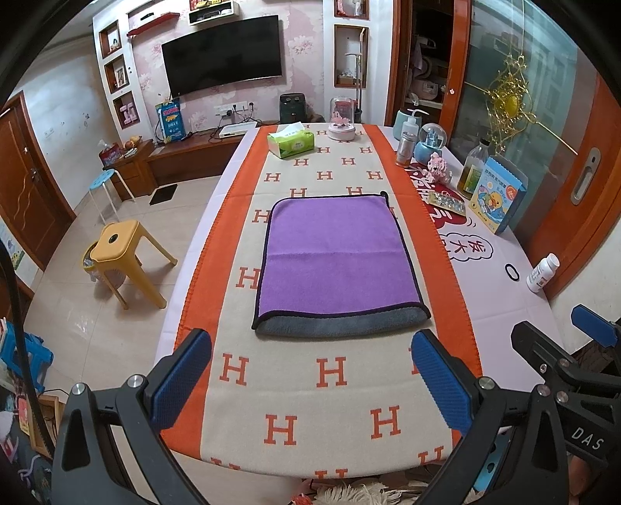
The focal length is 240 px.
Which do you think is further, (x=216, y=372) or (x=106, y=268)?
(x=106, y=268)

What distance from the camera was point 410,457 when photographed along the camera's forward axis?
0.773 ft

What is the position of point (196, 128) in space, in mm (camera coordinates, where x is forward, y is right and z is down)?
(1988, -1162, -1389)

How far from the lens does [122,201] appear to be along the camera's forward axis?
198.7cm

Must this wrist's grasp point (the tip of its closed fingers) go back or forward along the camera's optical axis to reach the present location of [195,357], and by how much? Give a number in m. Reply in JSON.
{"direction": "back", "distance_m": 0.040}

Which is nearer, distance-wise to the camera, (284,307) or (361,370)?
(361,370)

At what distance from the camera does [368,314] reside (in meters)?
0.367

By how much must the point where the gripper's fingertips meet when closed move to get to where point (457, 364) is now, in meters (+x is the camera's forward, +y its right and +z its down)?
(-0.055, 0.059, 0.006)

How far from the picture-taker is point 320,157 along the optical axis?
725 millimetres

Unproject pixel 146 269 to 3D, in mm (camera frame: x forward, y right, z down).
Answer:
(1412, -1152, 45)

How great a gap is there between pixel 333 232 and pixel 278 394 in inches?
13.14

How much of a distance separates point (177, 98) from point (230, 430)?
8.634 feet

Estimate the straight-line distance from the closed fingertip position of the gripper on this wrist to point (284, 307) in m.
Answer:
0.273

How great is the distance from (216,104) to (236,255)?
2167 millimetres

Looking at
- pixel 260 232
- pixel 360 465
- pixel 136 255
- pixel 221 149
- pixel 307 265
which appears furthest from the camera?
pixel 221 149

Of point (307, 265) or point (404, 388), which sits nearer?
point (404, 388)

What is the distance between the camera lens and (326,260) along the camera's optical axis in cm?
45.7

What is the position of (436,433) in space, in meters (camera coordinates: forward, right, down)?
(0.252, 0.192, 0.257)

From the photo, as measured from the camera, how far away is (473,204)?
0.552 m

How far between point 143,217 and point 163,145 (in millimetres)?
844

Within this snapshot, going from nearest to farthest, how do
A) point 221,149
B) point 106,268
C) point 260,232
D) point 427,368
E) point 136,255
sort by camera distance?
point 427,368, point 260,232, point 106,268, point 136,255, point 221,149

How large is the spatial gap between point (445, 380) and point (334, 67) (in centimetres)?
226.5

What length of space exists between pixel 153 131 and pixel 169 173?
0.571m

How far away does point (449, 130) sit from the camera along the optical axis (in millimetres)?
812

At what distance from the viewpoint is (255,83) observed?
1.695m

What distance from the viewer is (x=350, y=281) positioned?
426 millimetres

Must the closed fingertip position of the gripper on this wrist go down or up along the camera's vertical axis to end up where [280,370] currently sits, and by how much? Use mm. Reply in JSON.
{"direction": "down", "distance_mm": 128}
